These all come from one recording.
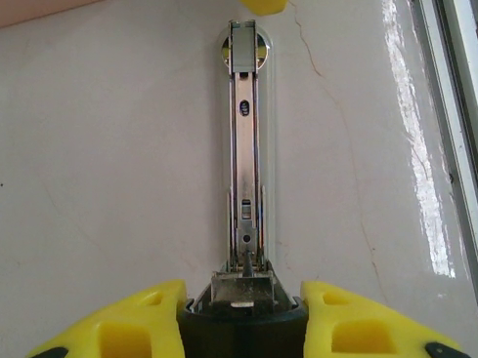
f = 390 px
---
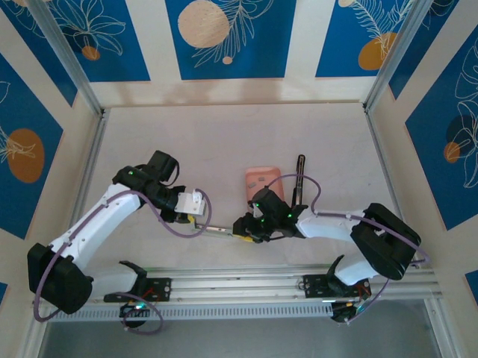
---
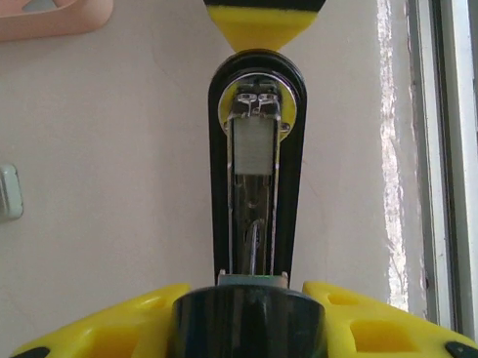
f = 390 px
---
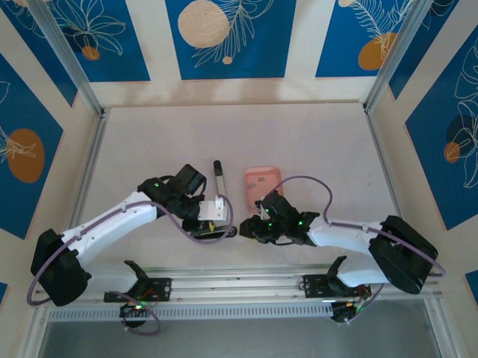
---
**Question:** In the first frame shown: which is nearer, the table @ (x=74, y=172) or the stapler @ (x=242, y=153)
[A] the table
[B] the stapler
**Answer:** B

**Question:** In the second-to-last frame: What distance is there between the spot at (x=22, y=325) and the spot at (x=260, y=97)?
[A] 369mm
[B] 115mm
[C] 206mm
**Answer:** C

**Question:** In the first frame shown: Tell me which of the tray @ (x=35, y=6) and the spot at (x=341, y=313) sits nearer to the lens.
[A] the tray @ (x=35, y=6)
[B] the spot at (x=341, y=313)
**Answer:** B

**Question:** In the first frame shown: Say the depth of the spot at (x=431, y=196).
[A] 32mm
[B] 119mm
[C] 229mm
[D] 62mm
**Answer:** C

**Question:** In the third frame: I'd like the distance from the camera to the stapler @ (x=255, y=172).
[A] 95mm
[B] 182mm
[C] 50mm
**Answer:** A

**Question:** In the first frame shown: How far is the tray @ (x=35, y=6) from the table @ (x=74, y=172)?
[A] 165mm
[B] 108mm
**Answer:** B

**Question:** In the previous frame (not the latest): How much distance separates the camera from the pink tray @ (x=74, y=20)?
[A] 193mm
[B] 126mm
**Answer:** A

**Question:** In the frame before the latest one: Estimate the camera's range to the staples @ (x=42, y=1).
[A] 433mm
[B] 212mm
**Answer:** B

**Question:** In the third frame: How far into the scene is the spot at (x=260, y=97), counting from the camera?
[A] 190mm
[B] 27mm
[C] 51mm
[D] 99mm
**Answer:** D

